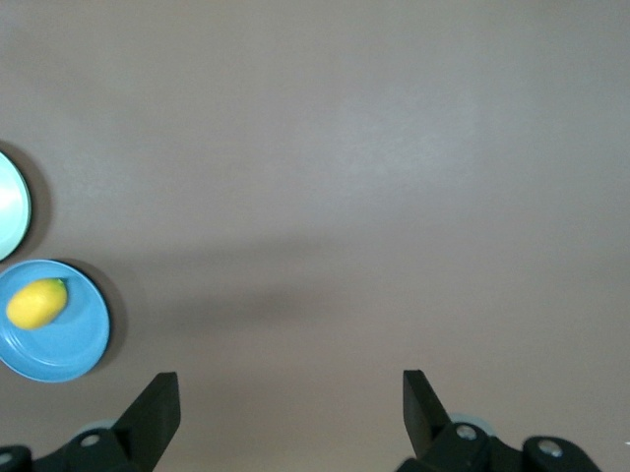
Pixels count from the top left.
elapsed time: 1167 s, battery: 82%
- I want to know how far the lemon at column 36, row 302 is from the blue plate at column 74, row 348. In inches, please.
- Roughly 3.9 inches in a straight line.
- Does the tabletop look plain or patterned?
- Plain, with no pattern
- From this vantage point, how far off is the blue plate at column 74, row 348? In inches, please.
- About 24.1 inches.
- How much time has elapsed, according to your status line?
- The elapsed time is 1167 s.
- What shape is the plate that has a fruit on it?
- Round
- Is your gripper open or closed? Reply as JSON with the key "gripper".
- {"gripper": "open"}
